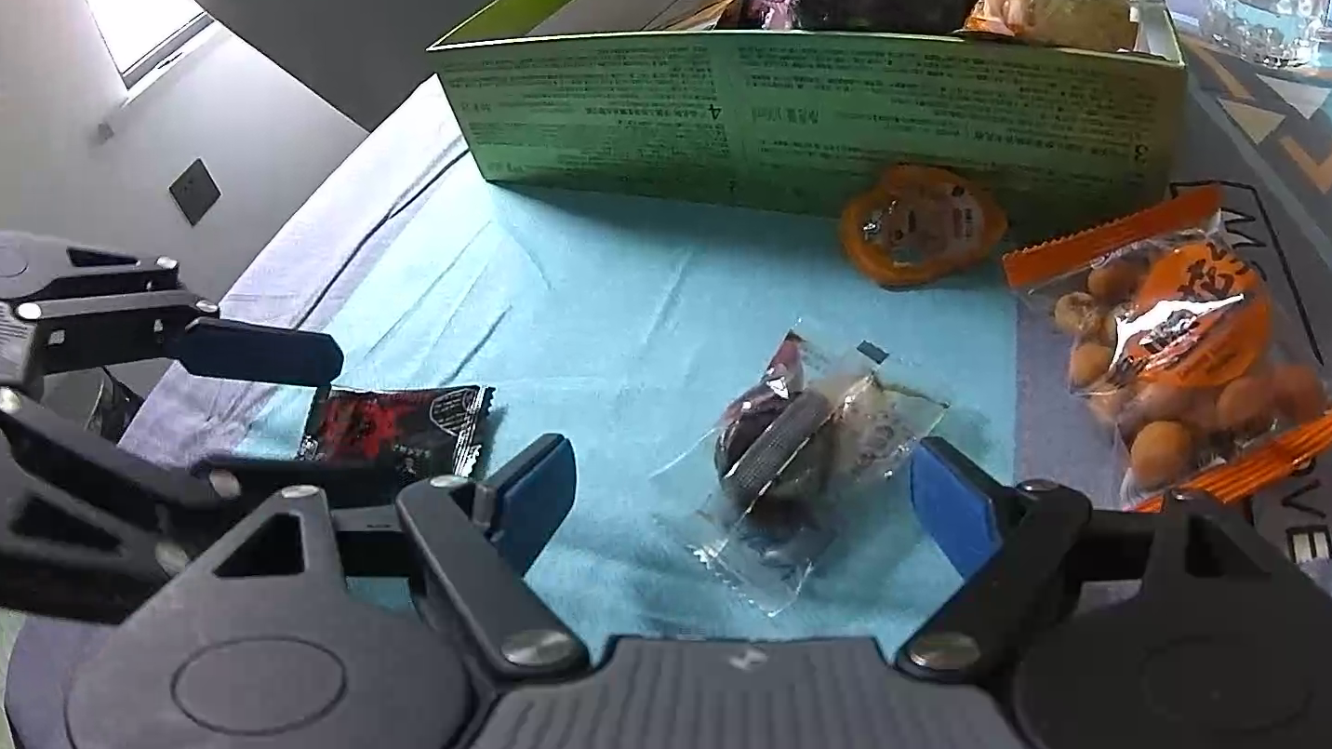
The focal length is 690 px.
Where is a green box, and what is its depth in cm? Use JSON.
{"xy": [829, 121], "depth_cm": 20.8}
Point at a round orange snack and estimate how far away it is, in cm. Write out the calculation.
Pixel: (922, 221)
Edge pixels: (866, 276), (972, 181)
Span in pixels = sqrt((972 - 866)**2 + (276 - 181)**2) = 142 px
True span ~ 4.4 cm
Depth = focal length * true span / span in pixels = 690 * 4.4 / 142 = 21.4 cm
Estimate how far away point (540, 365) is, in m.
0.208
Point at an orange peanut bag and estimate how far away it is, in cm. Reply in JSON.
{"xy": [1181, 353], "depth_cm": 13.5}
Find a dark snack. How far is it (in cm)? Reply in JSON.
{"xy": [791, 456], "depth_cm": 15.2}
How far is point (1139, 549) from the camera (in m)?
0.076
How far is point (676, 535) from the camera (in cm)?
15.8
